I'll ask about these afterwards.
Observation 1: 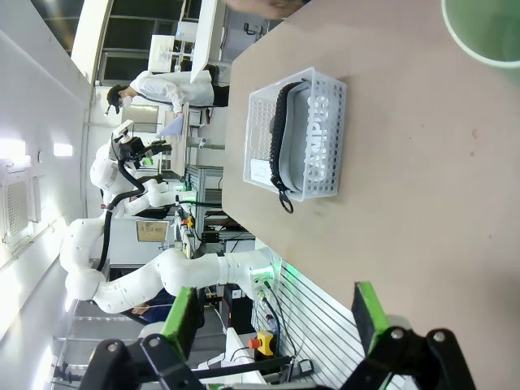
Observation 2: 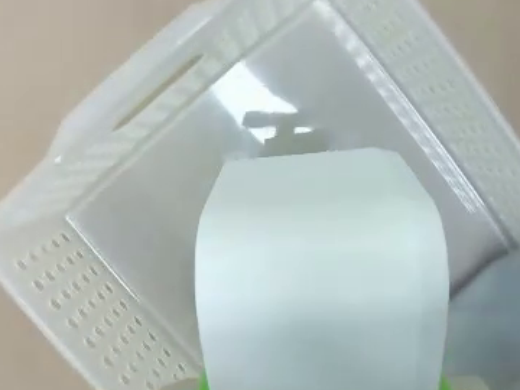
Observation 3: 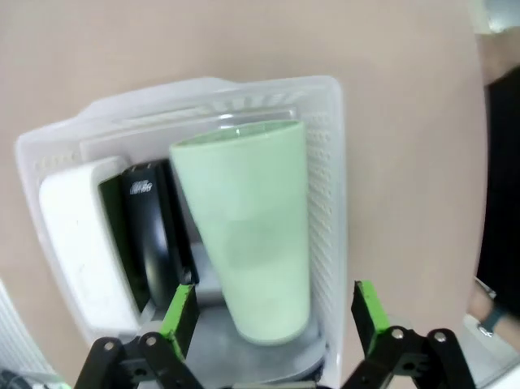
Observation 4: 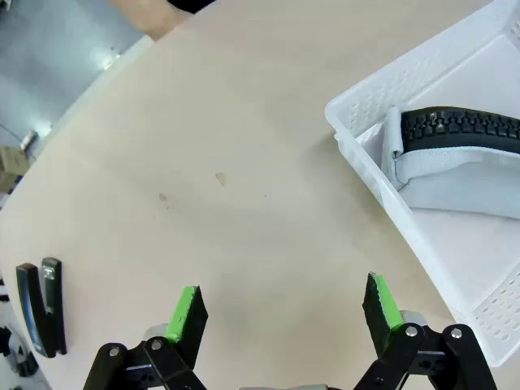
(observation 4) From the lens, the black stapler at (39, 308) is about 0.25 m away.
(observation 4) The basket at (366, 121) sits 0.22 m from the camera.
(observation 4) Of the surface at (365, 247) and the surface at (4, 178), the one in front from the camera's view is the surface at (365, 247).
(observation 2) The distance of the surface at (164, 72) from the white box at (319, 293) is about 0.15 m.
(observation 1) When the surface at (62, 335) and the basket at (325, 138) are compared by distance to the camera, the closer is the basket at (325, 138).
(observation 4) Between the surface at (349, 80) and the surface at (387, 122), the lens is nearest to the surface at (387, 122).
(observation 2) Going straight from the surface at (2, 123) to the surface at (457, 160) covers 0.26 m.
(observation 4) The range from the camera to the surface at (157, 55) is 0.30 m.
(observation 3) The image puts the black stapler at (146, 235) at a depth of 0.21 m.
